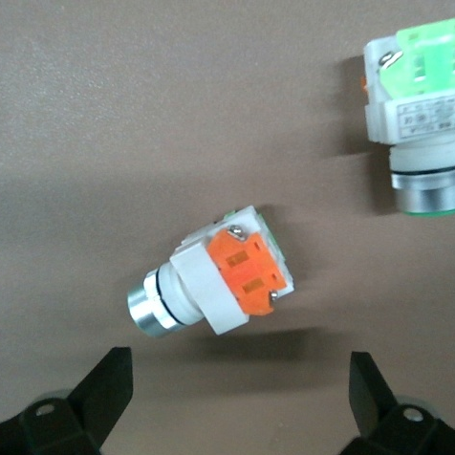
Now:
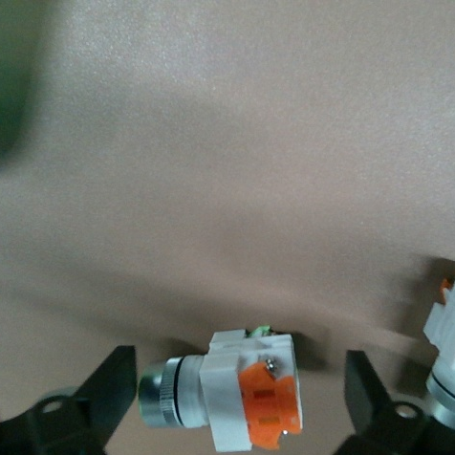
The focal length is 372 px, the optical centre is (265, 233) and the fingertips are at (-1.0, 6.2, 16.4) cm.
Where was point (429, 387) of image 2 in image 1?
[396, 185]
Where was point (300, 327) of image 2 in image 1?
[263, 199]
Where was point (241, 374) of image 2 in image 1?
[209, 247]
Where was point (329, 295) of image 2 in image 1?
[266, 152]
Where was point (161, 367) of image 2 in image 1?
[143, 284]
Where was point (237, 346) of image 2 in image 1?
[204, 233]
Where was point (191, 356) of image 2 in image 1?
[166, 263]
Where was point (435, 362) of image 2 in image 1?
[389, 159]
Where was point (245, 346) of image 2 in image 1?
[210, 229]
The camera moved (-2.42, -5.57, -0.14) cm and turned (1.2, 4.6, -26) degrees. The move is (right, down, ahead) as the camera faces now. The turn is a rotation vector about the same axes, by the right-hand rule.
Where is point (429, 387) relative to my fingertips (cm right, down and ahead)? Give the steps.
Same point in image 1: (396, 185)
Lens distortion: small
Without the rotation = (396, 185) rotated by (-1.2, -4.6, 26) degrees = (370, 248)
Shift in y = 248 - 387 = -139 px
Pixels from centre = 248 - 233 = 15 px
Depth = (focal length · move down - pixels from centre · move ahead) / shift = (372 · (-5.57) - 15 · (-0.14)) / (-139) = (-2072.04 - (-2.1)) / (-139) = -2069.94 / (-139) = 14.9 cm
Right of the camera = (x - centre x) · depth / focal length = (429 - 265) · 14.9 / 372 = 6.6 cm
Down from the camera = (y - centre y) · depth / focal length = (387 - 233) · 14.9 / 372 = 6.2 cm
From the fingertips = (right, down, depth) - fingertips = (6.6, 6.2, 14.9) - (-1.0, 6.2, 16.4) = (7.6, 0.0, -1.5) cm
Would closing now pinch that exact spot? no
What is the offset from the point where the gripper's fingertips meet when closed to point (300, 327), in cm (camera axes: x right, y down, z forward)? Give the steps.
Same point in image 1: (263, 199)
Lens distortion: small
Without the rotation = (263, 199) rotated by (-1.2, -4.6, 26) degrees = (248, 202)
Shift in y = 202 - 327 = -125 px
Pixels from centre = 202 - 233 = -31 px
Depth = (focal length · move down - pixels from centre · move ahead) / shift = (372 · (-5.57) - (-31) · (-0.14)) / (-125) = (-2072.04 - 4.34) / (-125) = -2076.38 / (-125) = 16.6 cm
Right of the camera = (x - centre x) · depth / focal length = (300 - 265) · 16.6 / 372 = 1.6 cm
Down from the camera = (y - centre y) · depth / focal length = (327 - 233) · 16.6 / 372 = 4.2 cm
From the fingertips = (right, down, depth) - fingertips = (1.6, 4.2, 16.6) - (-1.0, 6.2, 16.4) = (2.6, -2.0, 0.2) cm
Would closing now pinch that exact spot? no
